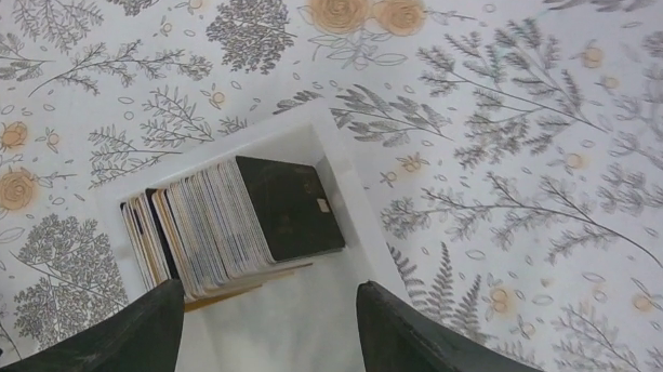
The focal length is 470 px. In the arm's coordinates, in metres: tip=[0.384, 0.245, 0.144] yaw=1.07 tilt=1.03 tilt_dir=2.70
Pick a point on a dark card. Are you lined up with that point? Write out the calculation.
Dark card: pixel (296, 222)
Where the gripper would land if lowered straight down: (298, 298)
Offset right in the picture ≈ 0.004 m
Offset up in the picture ≈ 0.036 m
Picture right, in the arm's axes = (cos(yaw), sin(yaw)) = (cos(1.07), sin(1.07)) = (0.480, 0.877)
Picture up, in the arm's axes = (-sin(yaw), cos(yaw)) = (-0.877, 0.480)
Move = offset right × picture right + offset up × picture up = 0.004 × (0.480, 0.877) + 0.036 × (-0.877, 0.480) = (-0.030, 0.021) m
Goal = tip + move = (0.384, 0.245) + (-0.030, 0.021) = (0.354, 0.266) m
Distance to move = √((-0.030)² + 0.021²) = 0.037 m
Lined up (within 0.02 m)? 0.037 ≥ 0.02, so no
